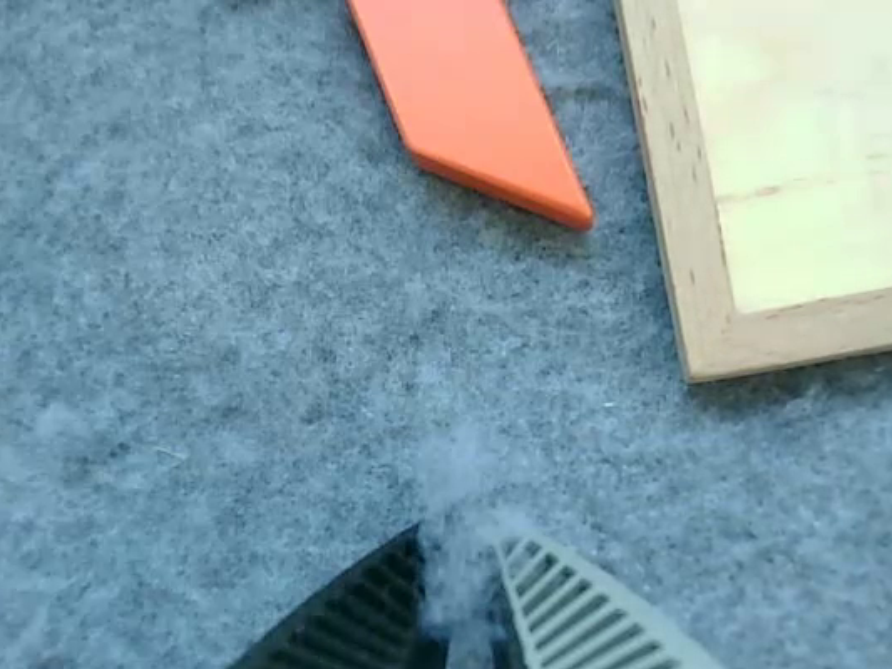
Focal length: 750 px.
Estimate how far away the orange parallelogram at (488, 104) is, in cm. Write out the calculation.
Actual span ≈ 2.4 cm
Opposite edges: (403, 142), (537, 84)
Apparent span = √((537 - 403)² + (142 - 84)²) = 146 px
Distance = focal length × actual span / apparent span = 750 × 2.4 / 146 = 12.3 cm
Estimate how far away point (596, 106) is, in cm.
13.5
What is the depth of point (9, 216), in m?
0.146
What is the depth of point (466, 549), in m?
0.131
